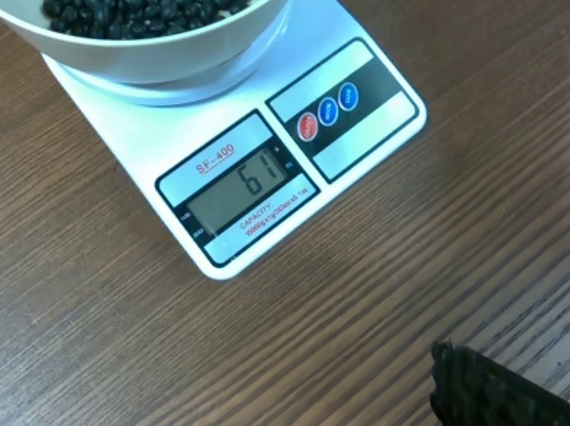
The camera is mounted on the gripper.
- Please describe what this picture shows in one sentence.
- A white digital kitchen scale holding a pale bowl of small, dark, bean-like items rests on a brown wood-grain surface, with part of a black gripper visible at the lower right.
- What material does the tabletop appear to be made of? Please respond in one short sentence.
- The tabletop appears to be made of wood or a wood-grain laminate.
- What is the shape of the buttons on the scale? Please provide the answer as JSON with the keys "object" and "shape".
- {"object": "buttons", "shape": "round"}
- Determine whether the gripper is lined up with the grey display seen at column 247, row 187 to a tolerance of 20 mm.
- no
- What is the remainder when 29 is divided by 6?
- The remainder is 5.
